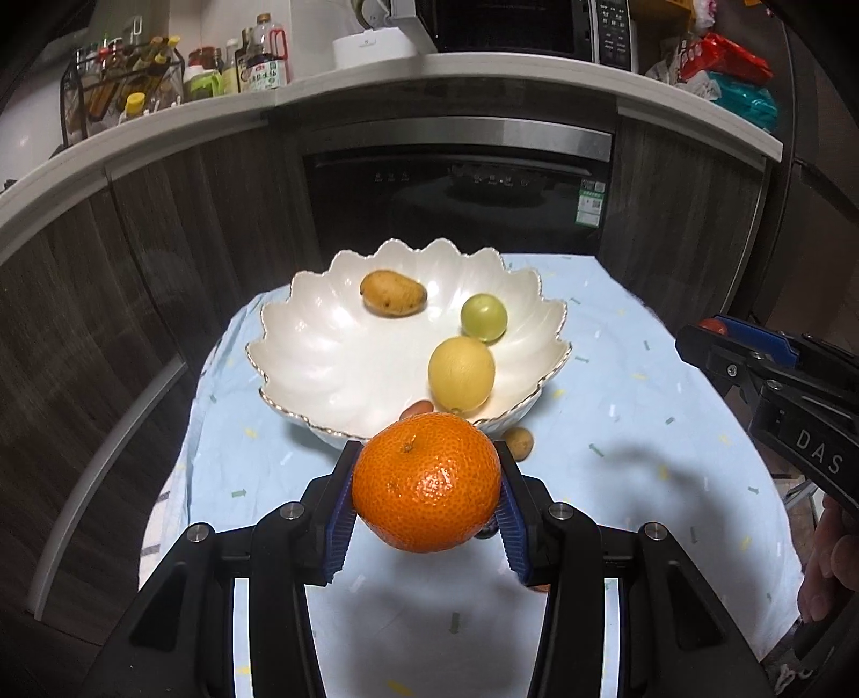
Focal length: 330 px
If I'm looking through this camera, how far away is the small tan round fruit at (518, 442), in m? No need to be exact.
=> The camera is 0.23 m from the small tan round fruit at (518, 442).
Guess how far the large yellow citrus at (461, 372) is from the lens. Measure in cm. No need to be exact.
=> Estimated at 24 cm.
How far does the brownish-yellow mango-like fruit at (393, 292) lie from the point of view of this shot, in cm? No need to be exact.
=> It's 35 cm away.
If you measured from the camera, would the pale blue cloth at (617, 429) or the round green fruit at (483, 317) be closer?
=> That's the pale blue cloth.
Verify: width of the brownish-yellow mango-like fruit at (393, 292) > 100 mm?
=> no
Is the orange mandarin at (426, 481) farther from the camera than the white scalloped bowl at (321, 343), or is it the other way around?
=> I think the white scalloped bowl.
